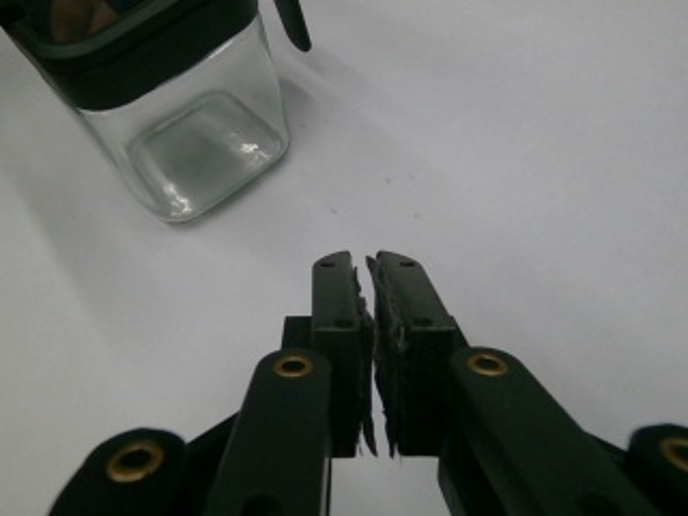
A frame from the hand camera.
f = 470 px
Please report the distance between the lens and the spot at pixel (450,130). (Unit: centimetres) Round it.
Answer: Approximately 21 cm
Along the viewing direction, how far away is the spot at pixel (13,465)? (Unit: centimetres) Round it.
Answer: Approximately 15 cm
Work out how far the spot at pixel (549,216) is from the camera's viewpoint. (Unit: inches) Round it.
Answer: Approximately 7 in
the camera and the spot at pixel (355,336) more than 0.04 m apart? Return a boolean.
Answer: True
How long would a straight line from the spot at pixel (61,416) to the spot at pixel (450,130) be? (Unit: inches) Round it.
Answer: Approximately 8 in
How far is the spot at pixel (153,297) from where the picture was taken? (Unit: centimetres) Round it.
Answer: Approximately 18 cm
